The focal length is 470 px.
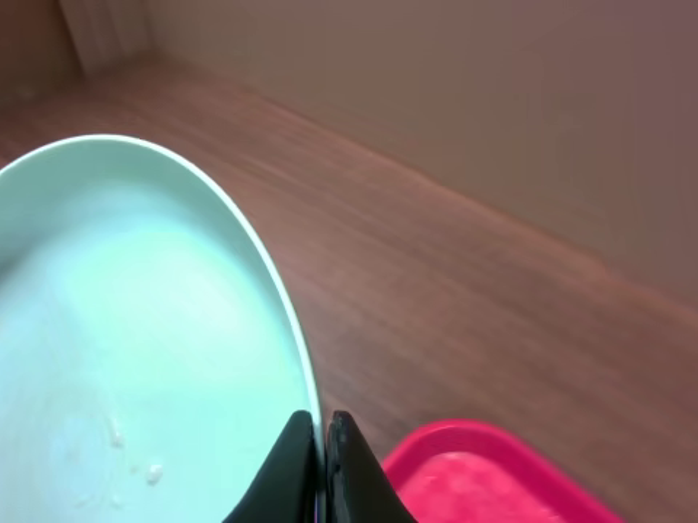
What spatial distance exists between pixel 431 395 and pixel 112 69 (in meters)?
0.635

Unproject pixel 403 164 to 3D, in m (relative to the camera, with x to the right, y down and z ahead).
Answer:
(0.055, -0.099, 0.487)

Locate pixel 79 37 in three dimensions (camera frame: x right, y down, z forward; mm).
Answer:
(-370, -308, 620)

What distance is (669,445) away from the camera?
0.286m

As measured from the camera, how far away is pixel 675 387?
12.26 inches

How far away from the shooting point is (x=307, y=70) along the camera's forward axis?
0.523 metres

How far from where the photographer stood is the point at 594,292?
0.365 m

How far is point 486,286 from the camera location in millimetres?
369

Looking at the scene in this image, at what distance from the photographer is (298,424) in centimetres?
8.3

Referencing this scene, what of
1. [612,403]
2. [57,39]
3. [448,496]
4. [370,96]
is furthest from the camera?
[57,39]

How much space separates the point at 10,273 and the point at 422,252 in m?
0.303

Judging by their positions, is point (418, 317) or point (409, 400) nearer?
point (409, 400)

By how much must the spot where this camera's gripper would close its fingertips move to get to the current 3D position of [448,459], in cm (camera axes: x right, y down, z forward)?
(6.3, 8.0, 18.0)

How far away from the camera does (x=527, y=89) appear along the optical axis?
373 millimetres

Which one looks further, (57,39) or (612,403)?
(57,39)

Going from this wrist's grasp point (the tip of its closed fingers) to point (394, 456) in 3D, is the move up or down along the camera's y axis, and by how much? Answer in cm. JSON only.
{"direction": "down", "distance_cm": 7.4}

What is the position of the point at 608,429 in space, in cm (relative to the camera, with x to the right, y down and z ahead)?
(15.6, 10.1, 29.2)

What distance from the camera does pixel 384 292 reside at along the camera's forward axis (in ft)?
1.200

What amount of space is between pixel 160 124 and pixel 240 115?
0.095 metres

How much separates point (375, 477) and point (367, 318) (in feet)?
0.926

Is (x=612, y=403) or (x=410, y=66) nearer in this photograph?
(x=612, y=403)

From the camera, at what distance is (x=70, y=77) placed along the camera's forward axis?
63.6 cm

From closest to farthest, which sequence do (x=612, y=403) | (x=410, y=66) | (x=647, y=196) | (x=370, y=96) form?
(x=612, y=403) → (x=647, y=196) → (x=410, y=66) → (x=370, y=96)

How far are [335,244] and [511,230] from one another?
0.151m

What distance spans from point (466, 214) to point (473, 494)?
23.9 centimetres

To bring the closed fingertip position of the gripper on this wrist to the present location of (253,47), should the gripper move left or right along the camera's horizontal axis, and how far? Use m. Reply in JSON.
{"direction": "left", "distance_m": 0.110}

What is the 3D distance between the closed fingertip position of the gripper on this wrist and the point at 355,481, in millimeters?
31
